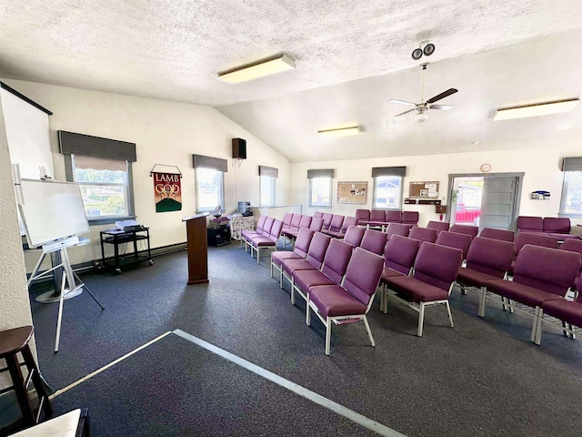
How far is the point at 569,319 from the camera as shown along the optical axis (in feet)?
6.49

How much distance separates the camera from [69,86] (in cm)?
363

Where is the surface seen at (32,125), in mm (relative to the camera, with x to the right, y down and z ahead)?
(-3343, -1205, 3104)

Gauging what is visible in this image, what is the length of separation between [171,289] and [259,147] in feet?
17.5

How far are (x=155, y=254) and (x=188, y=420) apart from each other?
4.18m

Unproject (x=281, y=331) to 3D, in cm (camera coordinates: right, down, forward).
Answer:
(-9, 111, 235)

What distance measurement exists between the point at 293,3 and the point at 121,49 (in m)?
1.98

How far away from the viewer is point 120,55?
2.81 meters

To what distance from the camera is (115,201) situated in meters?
4.39

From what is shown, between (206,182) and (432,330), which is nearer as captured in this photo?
(432,330)

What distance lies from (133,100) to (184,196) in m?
2.01

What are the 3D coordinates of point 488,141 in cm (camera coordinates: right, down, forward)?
(486, -189, 590)

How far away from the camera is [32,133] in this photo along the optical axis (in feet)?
10.2

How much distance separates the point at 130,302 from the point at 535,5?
523 centimetres

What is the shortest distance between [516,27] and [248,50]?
2.96 m

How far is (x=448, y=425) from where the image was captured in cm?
142

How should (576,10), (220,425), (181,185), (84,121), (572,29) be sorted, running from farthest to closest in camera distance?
1. (181,185)
2. (84,121)
3. (572,29)
4. (576,10)
5. (220,425)

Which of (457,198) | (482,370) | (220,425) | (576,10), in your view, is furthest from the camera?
(457,198)

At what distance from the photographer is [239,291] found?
327cm

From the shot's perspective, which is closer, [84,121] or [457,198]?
[84,121]

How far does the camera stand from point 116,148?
4223 mm

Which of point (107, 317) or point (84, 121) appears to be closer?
point (107, 317)

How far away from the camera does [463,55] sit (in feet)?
11.1
